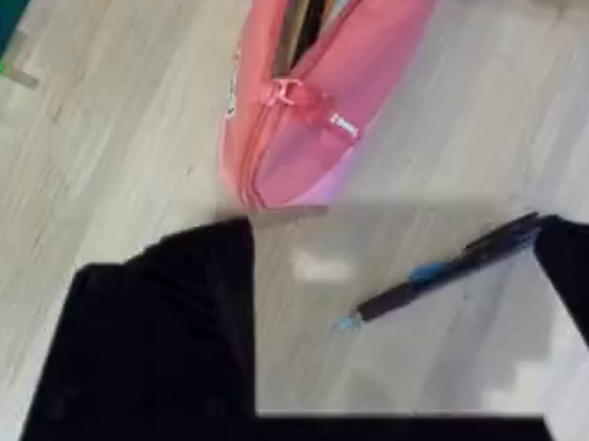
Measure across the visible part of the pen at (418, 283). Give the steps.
Actual size ≈ 13.8 cm
Endpoints: (337, 324), (547, 219)
Apparent size = √((547 − 337)² + (324 − 219)²) = 235 px
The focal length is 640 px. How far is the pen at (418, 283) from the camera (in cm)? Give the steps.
Depth = focal length × actual size ÷ apparent size = 640 × 13.8 ÷ 235 = 37.6 cm
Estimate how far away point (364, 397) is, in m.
0.38
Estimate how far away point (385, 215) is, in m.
0.39
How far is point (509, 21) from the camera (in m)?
0.40
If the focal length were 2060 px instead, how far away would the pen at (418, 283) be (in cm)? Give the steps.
Depth = focal length × actual size ÷ apparent size = 2060 × 13.8 ÷ 235 = 121.0 cm
